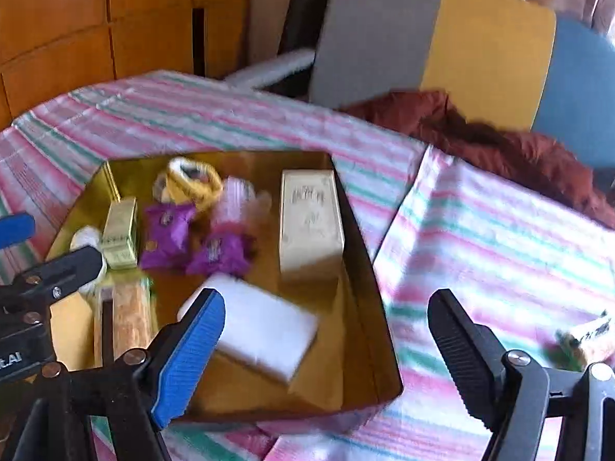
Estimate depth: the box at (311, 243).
252 mm
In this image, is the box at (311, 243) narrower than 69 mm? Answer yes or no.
yes
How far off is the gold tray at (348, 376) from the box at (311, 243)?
110 mm
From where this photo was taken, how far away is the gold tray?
216 mm
